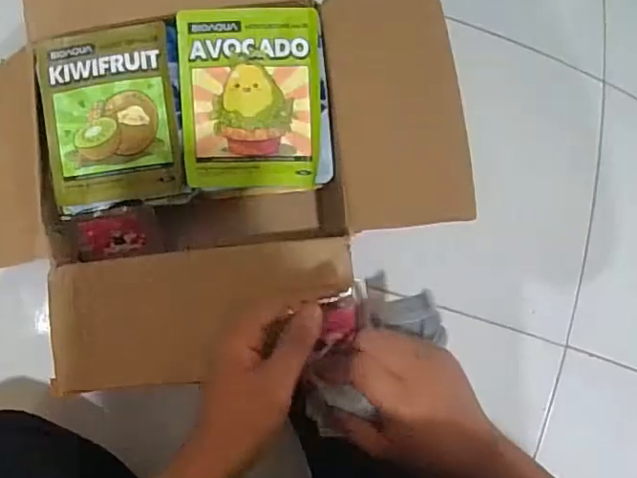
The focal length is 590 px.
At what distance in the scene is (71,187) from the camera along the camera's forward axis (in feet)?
1.498

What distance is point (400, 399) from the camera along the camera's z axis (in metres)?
0.353

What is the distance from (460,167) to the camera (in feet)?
1.389

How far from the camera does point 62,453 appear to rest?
42.0 cm

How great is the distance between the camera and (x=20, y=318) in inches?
20.50

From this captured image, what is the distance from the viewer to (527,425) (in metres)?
0.574

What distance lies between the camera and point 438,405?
1.172 ft

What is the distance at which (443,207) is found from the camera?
42.8 cm

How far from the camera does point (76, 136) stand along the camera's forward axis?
0.456 meters
